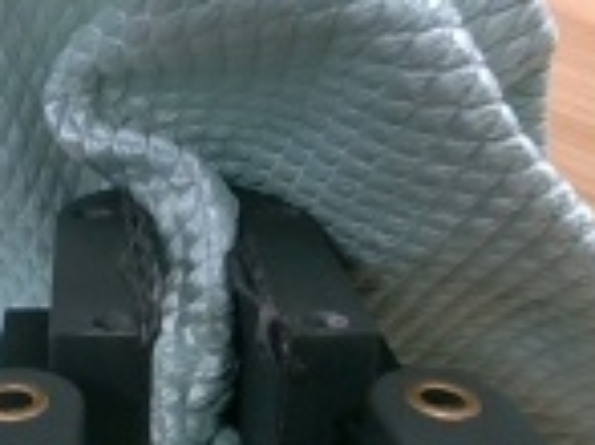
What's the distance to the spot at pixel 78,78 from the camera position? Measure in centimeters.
8 centimeters
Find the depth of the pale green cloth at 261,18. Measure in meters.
0.08 meters
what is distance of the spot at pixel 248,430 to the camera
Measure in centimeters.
9 centimeters
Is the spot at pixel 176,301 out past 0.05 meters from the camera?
Yes
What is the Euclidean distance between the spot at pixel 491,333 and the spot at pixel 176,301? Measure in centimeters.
3 centimeters
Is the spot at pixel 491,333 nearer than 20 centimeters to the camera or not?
Yes
